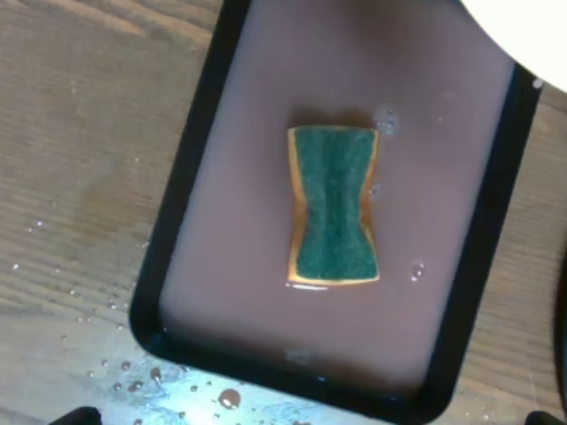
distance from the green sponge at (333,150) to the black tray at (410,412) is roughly 171 millimetres
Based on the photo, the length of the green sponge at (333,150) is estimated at 91 millimetres.
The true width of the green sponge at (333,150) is 44 millimetres.
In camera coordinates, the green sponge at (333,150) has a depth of 284 millimetres.
